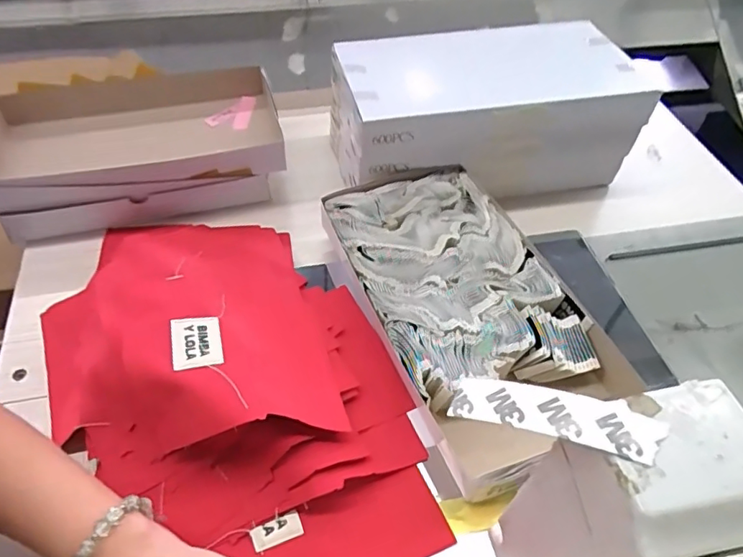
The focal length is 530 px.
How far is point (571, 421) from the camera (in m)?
0.16
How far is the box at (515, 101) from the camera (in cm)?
60.0
